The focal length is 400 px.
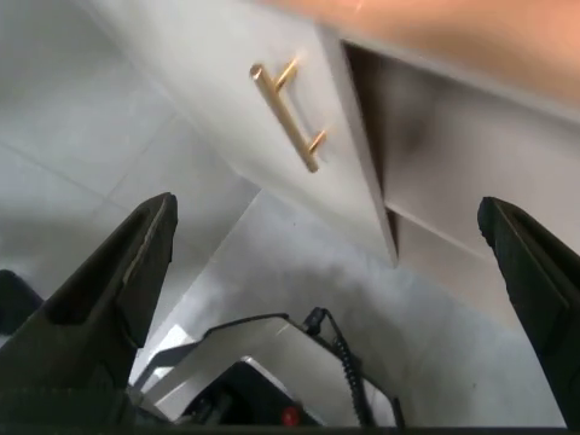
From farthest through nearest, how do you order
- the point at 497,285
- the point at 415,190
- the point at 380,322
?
the point at 380,322 → the point at 497,285 → the point at 415,190

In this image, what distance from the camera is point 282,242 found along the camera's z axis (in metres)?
1.02

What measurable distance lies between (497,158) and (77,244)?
0.70 m

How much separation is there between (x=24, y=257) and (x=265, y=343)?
1.411 feet

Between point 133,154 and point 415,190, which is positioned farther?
point 133,154

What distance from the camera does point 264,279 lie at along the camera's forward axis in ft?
3.29

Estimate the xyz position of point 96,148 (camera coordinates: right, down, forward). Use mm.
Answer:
(-324, -116, 669)

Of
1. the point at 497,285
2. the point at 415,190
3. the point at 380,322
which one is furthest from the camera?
the point at 380,322

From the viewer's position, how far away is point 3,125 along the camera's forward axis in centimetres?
54.7

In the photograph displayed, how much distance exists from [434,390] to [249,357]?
1.320ft

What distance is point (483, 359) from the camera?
79.2 centimetres

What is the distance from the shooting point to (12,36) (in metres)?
0.49

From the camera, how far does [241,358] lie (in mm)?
681

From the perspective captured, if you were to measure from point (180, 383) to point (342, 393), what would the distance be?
0.27 meters

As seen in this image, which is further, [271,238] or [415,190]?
[271,238]

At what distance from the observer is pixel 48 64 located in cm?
54.5

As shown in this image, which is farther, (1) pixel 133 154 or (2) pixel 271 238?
(2) pixel 271 238

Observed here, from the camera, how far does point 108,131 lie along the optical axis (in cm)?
67.2

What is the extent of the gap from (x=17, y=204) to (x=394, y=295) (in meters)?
0.73

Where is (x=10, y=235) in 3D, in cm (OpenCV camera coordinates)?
(-44.1, 2.8, 63.5)

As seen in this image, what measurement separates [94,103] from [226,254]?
0.53 meters

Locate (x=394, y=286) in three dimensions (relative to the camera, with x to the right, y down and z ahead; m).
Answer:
(0.237, 0.157, 0.895)

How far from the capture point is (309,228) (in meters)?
1.01
